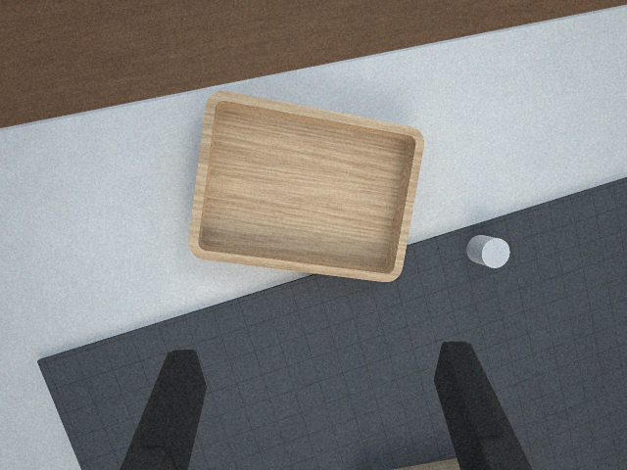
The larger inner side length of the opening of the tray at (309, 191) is 11.1 cm.
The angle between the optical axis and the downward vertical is 11 deg.
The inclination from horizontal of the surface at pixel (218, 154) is 1 deg.
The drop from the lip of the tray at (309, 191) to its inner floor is 1.5 cm.
